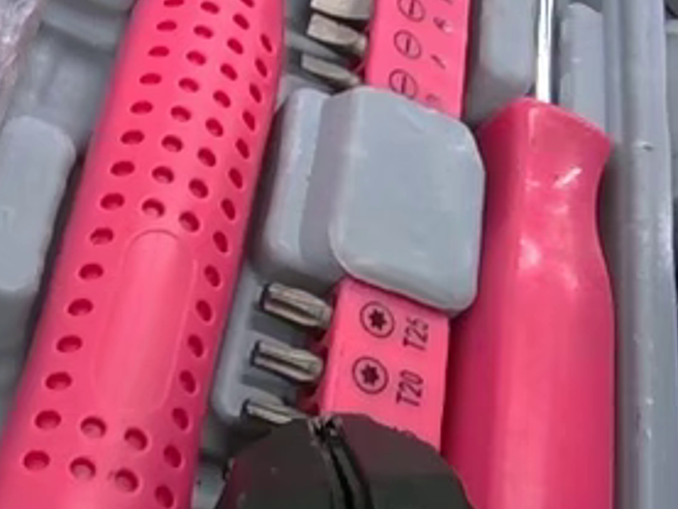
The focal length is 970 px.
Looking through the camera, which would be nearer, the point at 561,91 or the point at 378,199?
the point at 378,199

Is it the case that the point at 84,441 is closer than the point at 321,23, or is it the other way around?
the point at 84,441

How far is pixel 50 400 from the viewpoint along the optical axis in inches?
3.78

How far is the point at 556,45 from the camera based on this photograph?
0.167m

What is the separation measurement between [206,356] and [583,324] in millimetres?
52

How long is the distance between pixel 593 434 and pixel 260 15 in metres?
0.070

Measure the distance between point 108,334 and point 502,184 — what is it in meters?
0.064

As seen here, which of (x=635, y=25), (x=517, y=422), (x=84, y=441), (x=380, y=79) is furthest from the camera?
(x=635, y=25)

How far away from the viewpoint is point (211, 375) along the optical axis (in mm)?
108

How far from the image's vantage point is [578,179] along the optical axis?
5.63 inches

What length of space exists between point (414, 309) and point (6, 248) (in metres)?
0.051

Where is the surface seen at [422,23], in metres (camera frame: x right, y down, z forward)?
(0.012, -0.034, 0.152)

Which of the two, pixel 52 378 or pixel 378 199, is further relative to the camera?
pixel 378 199

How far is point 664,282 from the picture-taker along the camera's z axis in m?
0.141

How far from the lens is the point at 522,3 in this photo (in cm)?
16.7

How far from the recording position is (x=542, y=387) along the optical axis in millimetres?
121

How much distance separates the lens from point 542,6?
171 millimetres

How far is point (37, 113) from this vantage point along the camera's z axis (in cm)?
12.2

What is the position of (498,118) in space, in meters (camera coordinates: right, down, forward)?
(0.023, -0.020, 0.149)

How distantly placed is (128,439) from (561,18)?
4.43 inches

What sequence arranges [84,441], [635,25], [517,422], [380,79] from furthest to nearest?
[635,25], [380,79], [517,422], [84,441]

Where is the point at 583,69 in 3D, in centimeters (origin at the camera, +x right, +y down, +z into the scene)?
(3.9, -2.9, 16.4)
